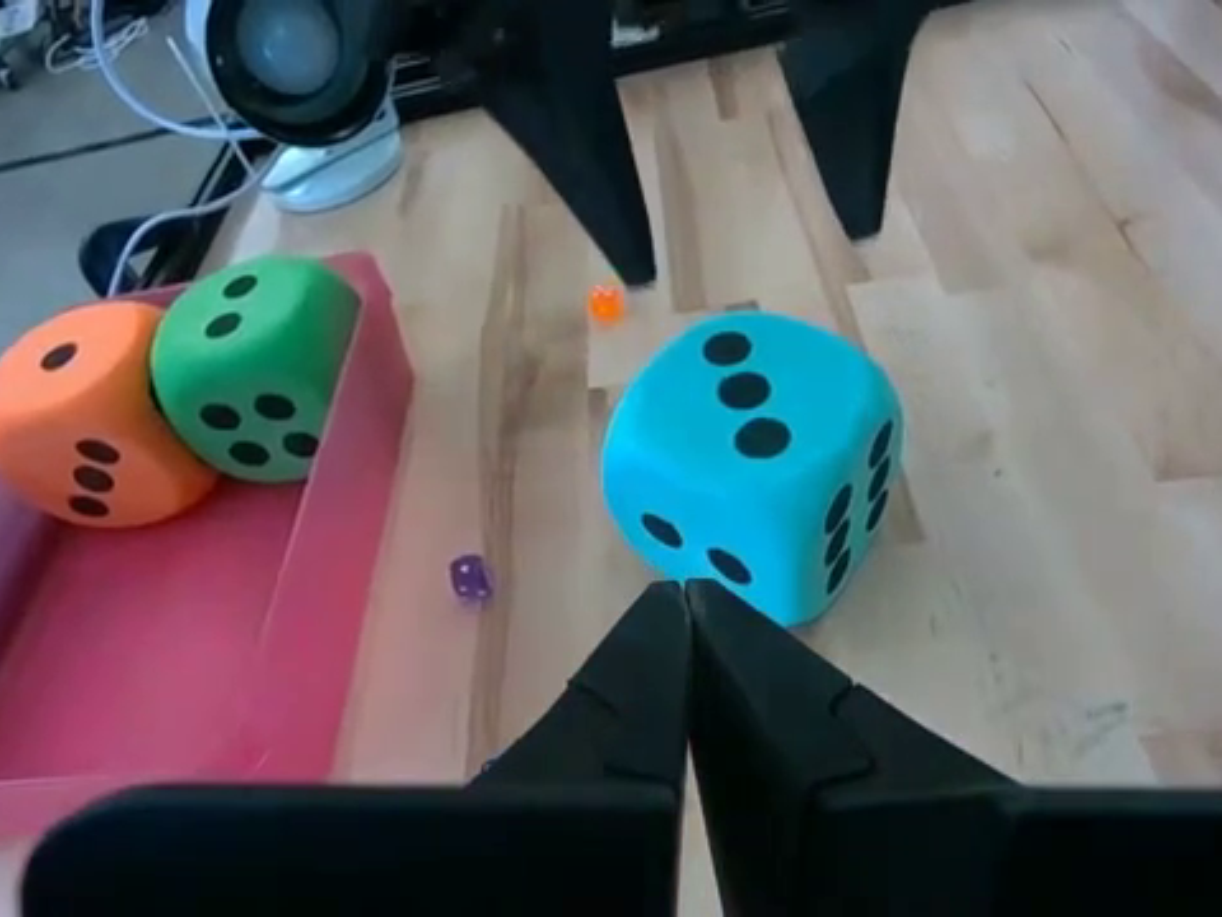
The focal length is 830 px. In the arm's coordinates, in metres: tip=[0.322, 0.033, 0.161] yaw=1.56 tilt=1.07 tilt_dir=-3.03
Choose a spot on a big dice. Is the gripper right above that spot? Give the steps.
Big dice: at (752, 441)
Spot straight below the gripper: below the image
Error right in the image ≈ 0.012 m
Error up in the image ≈ 0.114 m
Image right, in the arm's axes = (cos(yaw), sin(yaw)) = (cos(1.56), sin(1.56)) = (0.011, 1.000)
Image up, in the arm's axes = (-sin(yaw), cos(yaw)) = (-1.000, 0.011)
Move = error right × image right + error up × image up = 0.012 × (0.011, 1.000) + 0.114 × (-1.000, 0.011) = (-0.114, 0.013) m
New position = tip + move = (0.322, 0.033) + (-0.114, 0.013) = (0.208, 0.046) m
Distance to move = √((-0.114)² + 0.013²) = 0.115 m
Lined up (within 0.02 m)? 0.115 ≥ 0.02, so no
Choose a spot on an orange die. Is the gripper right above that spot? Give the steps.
Orange die: at (80, 444)
Spot straight below the gripper: below the image
Error right in the image ≈ -0.270 m
Error up in the image ≈ 0.180 m
Image right, in the arm's axes = (cos(yaw), sin(yaw)) = (cos(1.56), sin(1.56)) = (0.011, 1.000)
Image up, in the arm's axes = (-sin(yaw), cos(yaw)) = (-1.000, 0.011)
Move = error right × image right + error up × image up = -0.270 × (0.011, 1.000) + 0.180 × (-1.000, 0.011) = (-0.183, -0.268) m
New position = tip + move = (0.322, 0.033) + (-0.183, -0.268) = (0.139, -0.235) m
Distance to move = √((-0.183)² + (-0.268)²) = 0.325 m
Lined up (within 0.02 m)? 0.325 ≥ 0.02, so no
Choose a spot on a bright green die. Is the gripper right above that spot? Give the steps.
Bright green die: at (255, 332)
Spot straight below the gripper: below the image
Error right in the image ≈ -0.184 m
Error up in the image ≈ 0.211 m
Image right, in the arm's axes = (cos(yaw), sin(yaw)) = (cos(1.56), sin(1.56)) = (0.011, 1.000)
Image up, in the arm's axes = (-sin(yaw), cos(yaw)) = (-1.000, 0.011)
Move = error right × image right + error up × image up = -0.184 × (0.011, 1.000) + 0.211 × (-1.000, 0.011) = (-0.213, -0.182) m
New position = tip + move = (0.322, 0.033) + (-0.213, -0.182) = (0.109, -0.149) m
Distance to move = √((-0.213)² + (-0.182)²) = 0.280 m
Lined up (within 0.02 m)? 0.280 ≥ 0.02, so no
